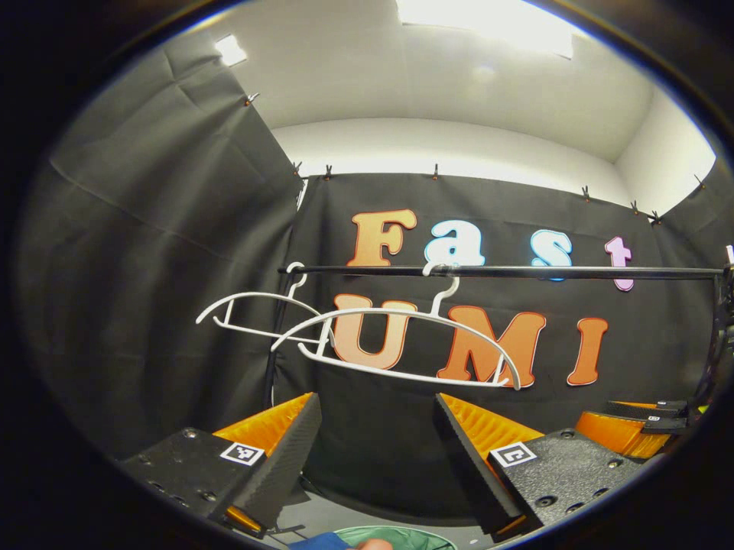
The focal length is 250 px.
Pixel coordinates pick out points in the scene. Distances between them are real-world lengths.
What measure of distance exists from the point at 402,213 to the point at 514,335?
668mm

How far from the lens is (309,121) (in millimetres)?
1918

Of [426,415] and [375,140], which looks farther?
[375,140]

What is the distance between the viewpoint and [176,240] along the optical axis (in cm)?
49.2

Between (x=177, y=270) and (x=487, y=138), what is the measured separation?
2.311 metres

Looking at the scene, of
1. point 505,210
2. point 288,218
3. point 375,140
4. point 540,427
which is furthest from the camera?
point 375,140

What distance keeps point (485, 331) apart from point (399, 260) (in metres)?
0.414

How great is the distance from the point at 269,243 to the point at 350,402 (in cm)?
76.8

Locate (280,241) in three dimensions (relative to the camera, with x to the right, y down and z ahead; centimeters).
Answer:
(-37.2, -16.3, 100.2)

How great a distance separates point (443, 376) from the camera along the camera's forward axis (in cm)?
70.2

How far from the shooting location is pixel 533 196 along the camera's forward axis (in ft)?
2.726

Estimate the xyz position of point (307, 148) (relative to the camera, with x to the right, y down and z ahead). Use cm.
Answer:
(-55.5, -130.3, 190.6)

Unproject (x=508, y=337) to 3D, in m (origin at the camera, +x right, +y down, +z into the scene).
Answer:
(0.455, 0.229, 0.674)

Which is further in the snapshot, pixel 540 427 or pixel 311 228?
pixel 311 228

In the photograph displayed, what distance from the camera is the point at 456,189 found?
0.935 metres

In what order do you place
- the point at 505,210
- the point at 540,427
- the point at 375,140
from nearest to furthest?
the point at 540,427, the point at 505,210, the point at 375,140

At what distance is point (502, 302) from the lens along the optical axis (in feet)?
2.357

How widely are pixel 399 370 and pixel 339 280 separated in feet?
1.399

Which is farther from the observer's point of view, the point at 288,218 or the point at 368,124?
the point at 368,124

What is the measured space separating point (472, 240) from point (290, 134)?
2.283 m

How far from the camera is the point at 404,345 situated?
78.9cm

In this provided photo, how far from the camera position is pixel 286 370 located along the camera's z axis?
91.6 centimetres

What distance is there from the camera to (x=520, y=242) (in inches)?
30.52
